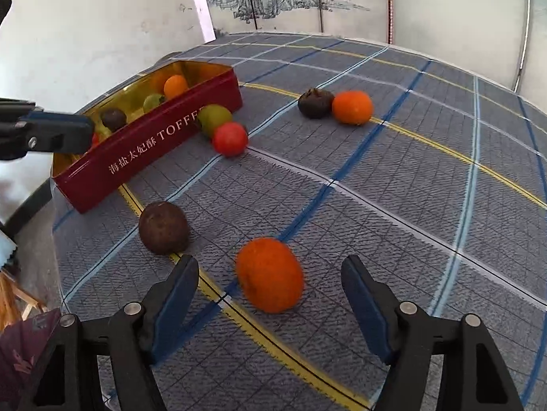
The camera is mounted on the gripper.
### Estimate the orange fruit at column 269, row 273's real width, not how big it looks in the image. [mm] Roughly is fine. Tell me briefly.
Looks like 29 millimeters.

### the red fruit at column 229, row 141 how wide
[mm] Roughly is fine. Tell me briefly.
About 32 millimeters across.

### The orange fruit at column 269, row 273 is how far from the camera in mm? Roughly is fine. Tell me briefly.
Roughly 104 millimeters.

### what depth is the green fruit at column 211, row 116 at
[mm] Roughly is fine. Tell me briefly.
The camera is 224 millimeters from the green fruit at column 211, row 116.

